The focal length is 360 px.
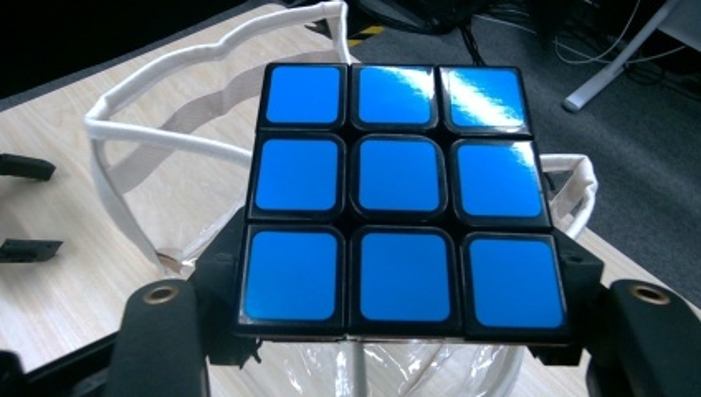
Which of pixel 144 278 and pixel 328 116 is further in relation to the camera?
pixel 144 278

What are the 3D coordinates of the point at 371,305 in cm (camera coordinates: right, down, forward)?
(0.4, 1.8, 6.2)

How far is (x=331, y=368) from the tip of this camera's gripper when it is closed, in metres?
0.246

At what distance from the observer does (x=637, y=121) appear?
5.096 ft

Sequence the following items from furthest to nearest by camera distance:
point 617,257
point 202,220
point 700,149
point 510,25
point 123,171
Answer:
point 510,25 > point 700,149 > point 617,257 > point 202,220 > point 123,171

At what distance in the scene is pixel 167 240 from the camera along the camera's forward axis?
35.4 cm

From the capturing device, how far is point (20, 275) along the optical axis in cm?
32.2

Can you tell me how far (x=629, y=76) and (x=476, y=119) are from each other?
7.151 feet

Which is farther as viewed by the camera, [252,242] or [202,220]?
[202,220]

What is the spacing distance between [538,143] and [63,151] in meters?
1.476

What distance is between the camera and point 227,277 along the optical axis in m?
0.070

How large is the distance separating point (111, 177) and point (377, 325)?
0.617 ft

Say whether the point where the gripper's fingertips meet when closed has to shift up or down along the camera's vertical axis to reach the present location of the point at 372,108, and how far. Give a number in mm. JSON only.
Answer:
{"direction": "up", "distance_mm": 26}

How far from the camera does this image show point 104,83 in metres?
0.451

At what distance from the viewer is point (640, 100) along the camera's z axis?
163.4 centimetres

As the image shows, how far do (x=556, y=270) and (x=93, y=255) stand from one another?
1.291 feet

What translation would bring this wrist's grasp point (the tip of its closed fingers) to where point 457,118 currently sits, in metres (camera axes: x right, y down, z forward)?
(0.014, -0.023, -0.036)

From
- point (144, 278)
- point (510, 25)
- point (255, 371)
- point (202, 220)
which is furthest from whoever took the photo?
point (510, 25)

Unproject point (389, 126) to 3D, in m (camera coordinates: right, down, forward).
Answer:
(0.008, -0.015, 0.075)

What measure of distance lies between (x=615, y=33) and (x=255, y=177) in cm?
238.3

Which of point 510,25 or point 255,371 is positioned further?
point 510,25

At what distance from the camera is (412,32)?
5.497 ft

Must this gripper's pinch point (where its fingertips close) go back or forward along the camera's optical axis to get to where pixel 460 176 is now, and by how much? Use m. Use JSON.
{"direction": "back", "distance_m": 0.041}

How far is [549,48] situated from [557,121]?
50.7cm

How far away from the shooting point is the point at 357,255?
0.065 m

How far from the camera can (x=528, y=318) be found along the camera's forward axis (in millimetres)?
61

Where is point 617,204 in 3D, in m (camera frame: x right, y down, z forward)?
(0.976, 0.022, 1.301)
